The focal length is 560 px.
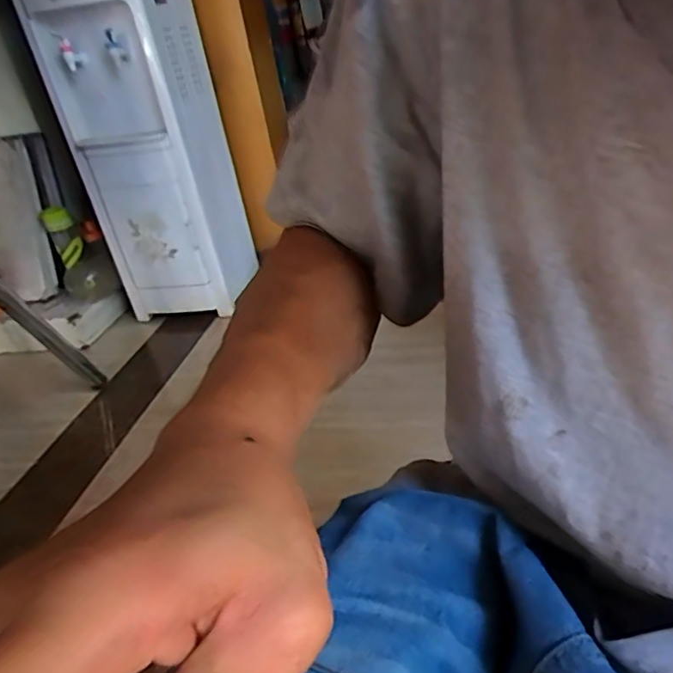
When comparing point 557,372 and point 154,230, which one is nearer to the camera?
point 557,372

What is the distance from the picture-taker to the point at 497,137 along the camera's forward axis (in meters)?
0.227

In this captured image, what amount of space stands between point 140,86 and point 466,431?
1.195 metres

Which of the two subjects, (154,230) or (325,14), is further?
(325,14)

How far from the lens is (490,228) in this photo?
24.0 centimetres

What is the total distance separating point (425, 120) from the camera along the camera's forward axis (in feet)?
0.918

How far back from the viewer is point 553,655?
0.223 metres

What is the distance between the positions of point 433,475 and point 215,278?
3.902 ft

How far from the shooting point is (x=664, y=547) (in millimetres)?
210

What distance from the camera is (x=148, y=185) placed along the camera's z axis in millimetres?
1334

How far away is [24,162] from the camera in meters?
1.475

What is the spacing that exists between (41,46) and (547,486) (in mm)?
1318

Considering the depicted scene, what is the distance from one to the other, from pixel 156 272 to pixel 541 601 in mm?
1337

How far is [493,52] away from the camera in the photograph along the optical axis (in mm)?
218

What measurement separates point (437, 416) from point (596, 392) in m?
0.798

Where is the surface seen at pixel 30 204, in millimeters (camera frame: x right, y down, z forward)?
(-782, -338, 1501)

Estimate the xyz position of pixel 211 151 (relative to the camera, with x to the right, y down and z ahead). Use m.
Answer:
(-0.302, -0.454, 1.405)

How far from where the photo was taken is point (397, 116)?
274 mm

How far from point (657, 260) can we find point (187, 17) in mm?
1355

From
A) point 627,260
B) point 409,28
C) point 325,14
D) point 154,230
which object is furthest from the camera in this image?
point 325,14

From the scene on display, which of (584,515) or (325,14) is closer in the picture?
(584,515)

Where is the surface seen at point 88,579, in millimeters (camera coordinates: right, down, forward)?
(-48, 47, 110)

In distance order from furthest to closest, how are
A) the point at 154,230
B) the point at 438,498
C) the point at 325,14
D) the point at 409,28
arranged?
1. the point at 325,14
2. the point at 154,230
3. the point at 438,498
4. the point at 409,28
